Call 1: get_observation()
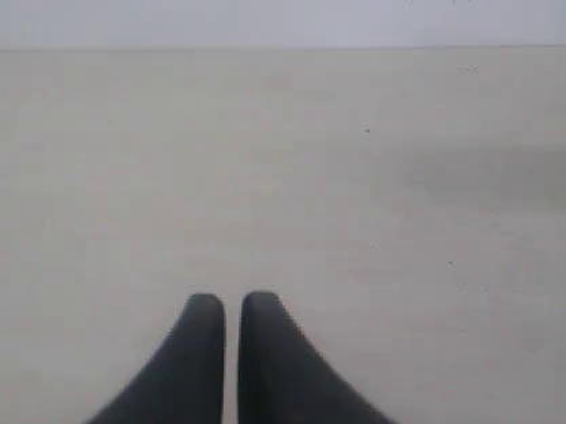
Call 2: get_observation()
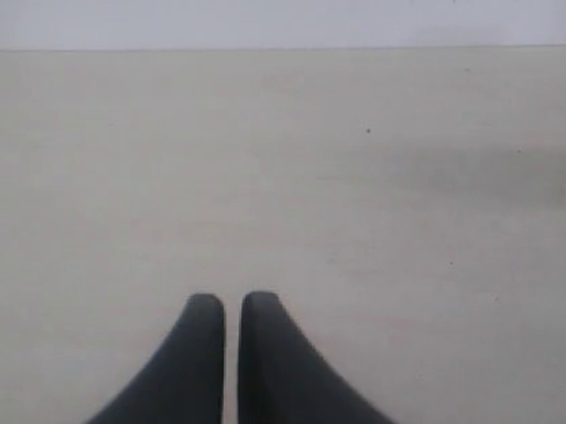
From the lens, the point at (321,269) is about 40.1cm away.
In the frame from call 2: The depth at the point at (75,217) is 45.0cm.
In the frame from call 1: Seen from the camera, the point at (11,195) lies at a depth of 47.6cm.
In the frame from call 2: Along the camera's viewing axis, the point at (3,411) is 32.2cm out.
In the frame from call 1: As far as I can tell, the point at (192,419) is 7.4cm from the camera.
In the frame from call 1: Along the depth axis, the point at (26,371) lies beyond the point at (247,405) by 24.1cm.
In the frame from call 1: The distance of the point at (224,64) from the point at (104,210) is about 25.4cm.
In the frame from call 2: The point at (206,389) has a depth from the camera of 8.2cm.
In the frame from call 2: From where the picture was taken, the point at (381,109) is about 56.5cm away.
